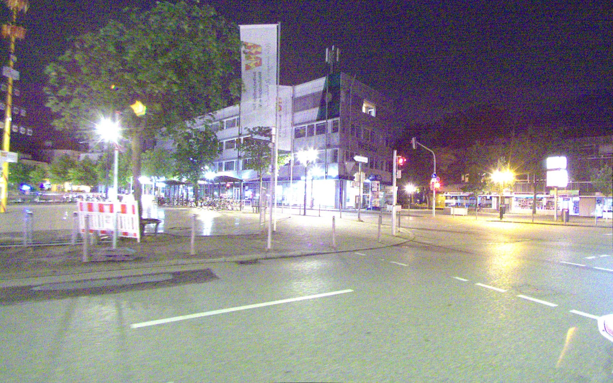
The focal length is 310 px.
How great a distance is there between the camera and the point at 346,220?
18153 millimetres

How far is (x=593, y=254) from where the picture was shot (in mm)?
8772

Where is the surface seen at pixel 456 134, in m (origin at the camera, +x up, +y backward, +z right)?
(12.46, -68.90, 32.28)

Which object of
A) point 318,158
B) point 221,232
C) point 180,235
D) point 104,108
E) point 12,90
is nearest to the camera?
point 104,108

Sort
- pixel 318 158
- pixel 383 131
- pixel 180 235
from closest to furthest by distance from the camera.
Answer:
pixel 180 235
pixel 318 158
pixel 383 131

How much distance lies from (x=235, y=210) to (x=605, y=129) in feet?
167

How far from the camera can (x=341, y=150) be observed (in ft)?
129

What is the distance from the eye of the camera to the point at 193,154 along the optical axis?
30183mm

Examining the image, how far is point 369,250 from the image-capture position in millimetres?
8720

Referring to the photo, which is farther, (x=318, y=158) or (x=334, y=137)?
(x=318, y=158)

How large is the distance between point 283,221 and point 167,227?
544 centimetres

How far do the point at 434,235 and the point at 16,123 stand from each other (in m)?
24.2

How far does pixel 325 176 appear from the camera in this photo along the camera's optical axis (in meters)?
38.8

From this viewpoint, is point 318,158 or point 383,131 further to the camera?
point 383,131

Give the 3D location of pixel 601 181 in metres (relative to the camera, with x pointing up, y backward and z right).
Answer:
(1.10, -28.20, 26.23)

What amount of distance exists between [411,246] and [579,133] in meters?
49.5

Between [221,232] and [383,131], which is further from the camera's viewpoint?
[383,131]

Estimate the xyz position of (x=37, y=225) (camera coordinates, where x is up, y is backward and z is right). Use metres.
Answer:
(-1.09, -11.30, -9.75)

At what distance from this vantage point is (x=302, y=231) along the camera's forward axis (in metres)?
12.0

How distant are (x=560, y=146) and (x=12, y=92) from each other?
5837 cm

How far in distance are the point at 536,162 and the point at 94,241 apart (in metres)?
46.2

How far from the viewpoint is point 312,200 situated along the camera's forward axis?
44.9 meters

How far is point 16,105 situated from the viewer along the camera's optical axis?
62.2 ft
